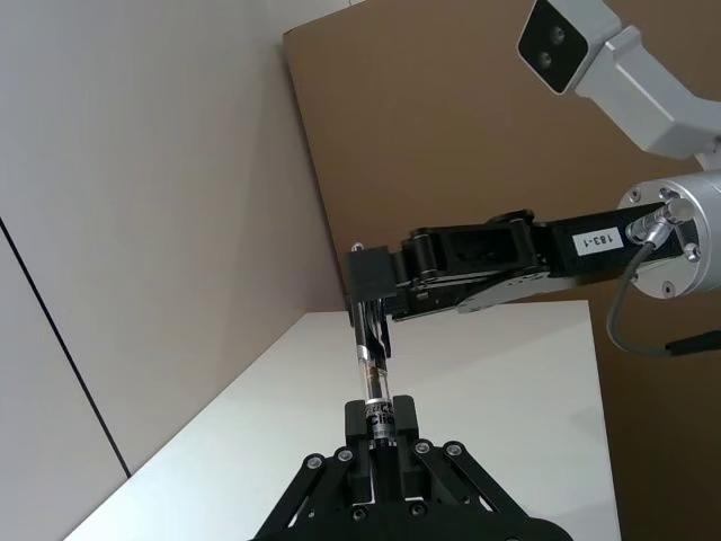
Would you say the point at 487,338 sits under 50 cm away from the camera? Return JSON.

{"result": false}

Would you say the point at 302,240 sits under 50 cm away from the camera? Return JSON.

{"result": false}

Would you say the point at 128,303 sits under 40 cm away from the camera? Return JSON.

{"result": false}

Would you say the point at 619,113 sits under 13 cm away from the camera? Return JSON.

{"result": false}

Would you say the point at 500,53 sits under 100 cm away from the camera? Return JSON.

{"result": true}

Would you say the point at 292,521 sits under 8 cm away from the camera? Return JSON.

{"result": false}

